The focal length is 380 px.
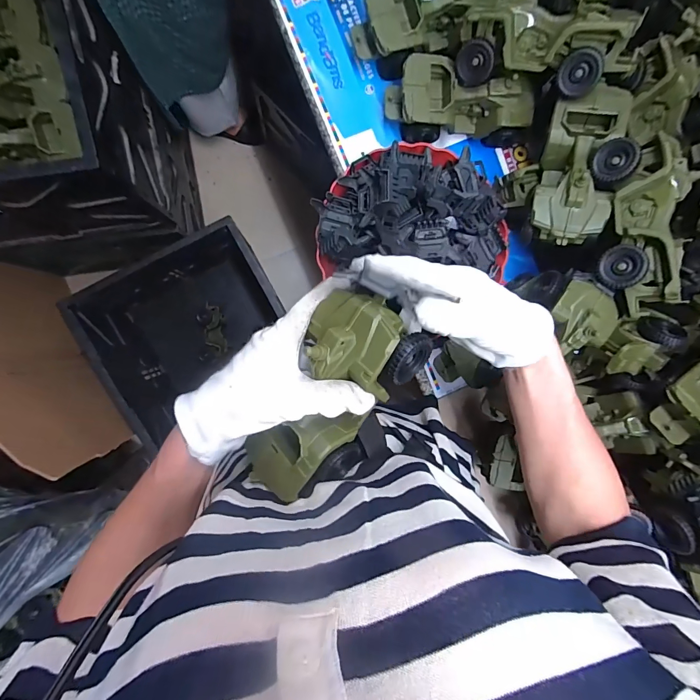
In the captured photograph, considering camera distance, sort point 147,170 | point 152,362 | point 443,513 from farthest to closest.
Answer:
point 152,362 → point 147,170 → point 443,513

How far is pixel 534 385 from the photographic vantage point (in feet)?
1.061

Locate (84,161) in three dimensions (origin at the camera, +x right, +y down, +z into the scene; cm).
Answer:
(-36.7, -26.0, 52.6)

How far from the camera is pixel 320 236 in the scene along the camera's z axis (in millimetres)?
475

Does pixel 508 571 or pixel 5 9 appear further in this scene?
pixel 5 9

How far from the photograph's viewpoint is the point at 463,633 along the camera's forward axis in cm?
17.2

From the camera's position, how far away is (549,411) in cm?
32.1

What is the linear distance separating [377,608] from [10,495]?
926 mm

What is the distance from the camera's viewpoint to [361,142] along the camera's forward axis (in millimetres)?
526

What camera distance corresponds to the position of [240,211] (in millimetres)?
1254

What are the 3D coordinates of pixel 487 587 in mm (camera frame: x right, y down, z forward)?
(67, 115, 184)

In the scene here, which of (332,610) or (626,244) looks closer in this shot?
(332,610)

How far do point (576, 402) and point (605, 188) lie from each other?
0.260 meters

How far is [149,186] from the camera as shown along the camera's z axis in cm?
75.5

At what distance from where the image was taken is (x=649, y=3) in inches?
16.68

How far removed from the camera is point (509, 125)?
48.1 cm

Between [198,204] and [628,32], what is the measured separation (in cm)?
107.1

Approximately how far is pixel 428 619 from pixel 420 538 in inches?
1.77

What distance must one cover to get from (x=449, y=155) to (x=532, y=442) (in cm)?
36.5

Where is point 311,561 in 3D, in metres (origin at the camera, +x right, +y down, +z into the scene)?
(-0.022, 0.121, 0.218)

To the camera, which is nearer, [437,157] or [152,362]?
[437,157]

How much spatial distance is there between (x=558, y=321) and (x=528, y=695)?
354 mm

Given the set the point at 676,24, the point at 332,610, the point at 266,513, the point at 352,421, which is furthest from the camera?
the point at 676,24
